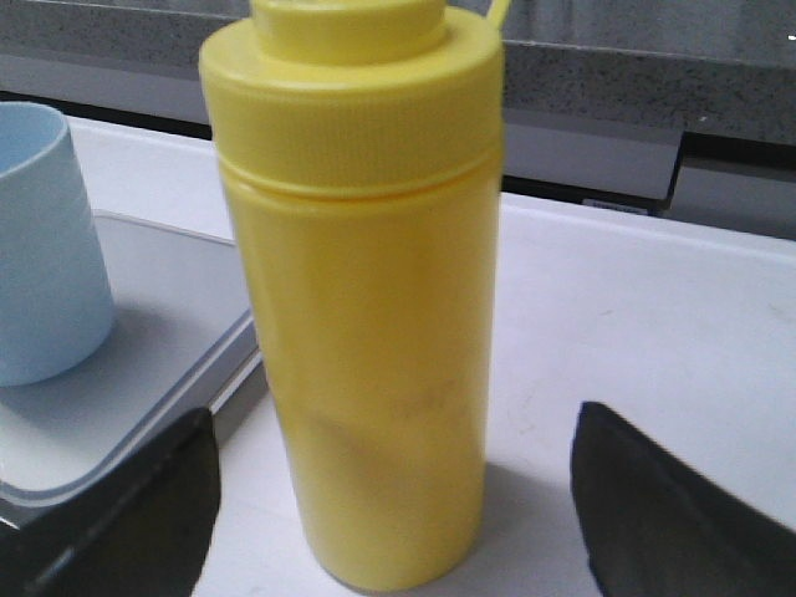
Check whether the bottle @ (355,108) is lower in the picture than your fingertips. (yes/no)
No
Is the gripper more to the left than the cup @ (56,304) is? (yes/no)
No
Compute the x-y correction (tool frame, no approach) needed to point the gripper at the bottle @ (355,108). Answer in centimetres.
1.0 centimetres to the left, 6.2 centimetres up
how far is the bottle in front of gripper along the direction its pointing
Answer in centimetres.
About 1.1 centimetres
